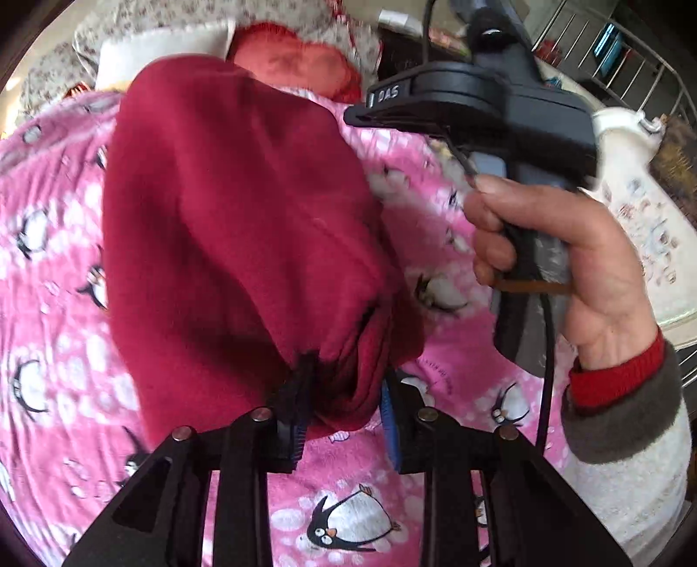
Prompt: Find the depth of the spot at 298,303. Give it in metres.
Response: 0.116 m

Prompt: depth from camera for the spot at 443,78
Give it in metres.
Response: 0.068 m

Prompt: Distance between the spot at 126,301 and the spot at 385,197 please
Give it in metres.
Response: 0.255 m

Prompt: How far from the spot at 512,197 is the spot at 443,78 (metres)?
Response: 0.054 m

Prompt: Work out how far the spot at 126,301 is from the camera's viewpoint. Give it in metres.
Response: 0.095 m

Prompt: what's the real distance the spot at 298,303 to the spot at 395,158
Give it in metres.
Response: 0.326 m

Prompt: What's the z-distance of the spot at 385,197 from the camera (metres)?
Response: 0.276 m

